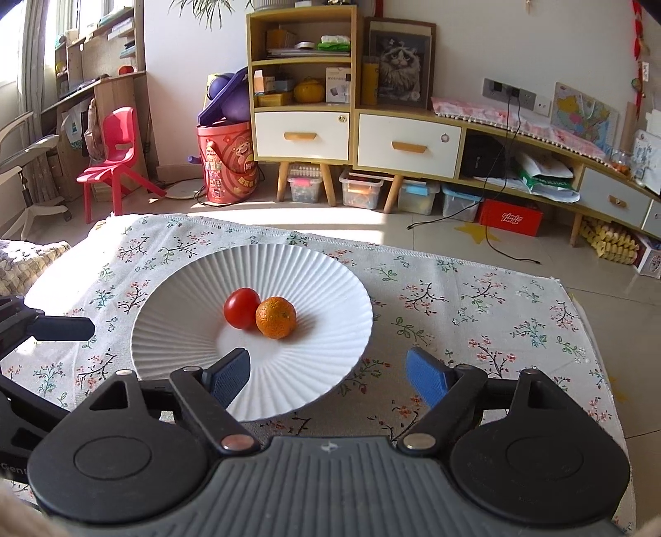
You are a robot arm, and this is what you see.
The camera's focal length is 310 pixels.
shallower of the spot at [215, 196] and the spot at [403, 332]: spot at [403, 332]
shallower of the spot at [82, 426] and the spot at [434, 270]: spot at [82, 426]
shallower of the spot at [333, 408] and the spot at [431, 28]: spot at [333, 408]
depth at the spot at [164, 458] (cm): 4.6
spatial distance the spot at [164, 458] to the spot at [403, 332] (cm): 26.5
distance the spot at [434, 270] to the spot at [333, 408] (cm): 22.2
